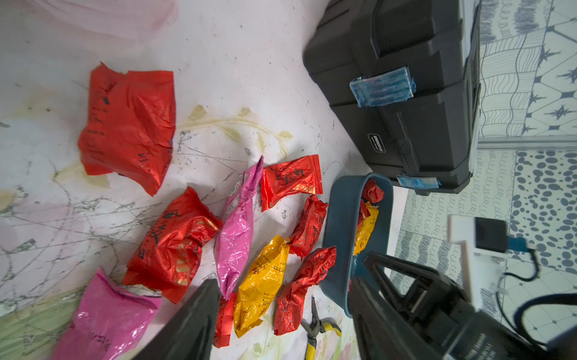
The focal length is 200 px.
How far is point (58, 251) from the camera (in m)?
0.151
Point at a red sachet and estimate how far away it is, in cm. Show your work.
Location: (128, 125)
Edges: (120, 174), (139, 71)
Size in the image = sqrt((139 - 120)^2 + (174 - 71)^2) = 105 px
Real size: about 7.8 cm
Distance from the camera = focal length * real size / size in the image = 200 * 7.8 / 105 = 14.9 cm
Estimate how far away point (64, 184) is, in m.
0.151
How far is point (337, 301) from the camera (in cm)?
35.2
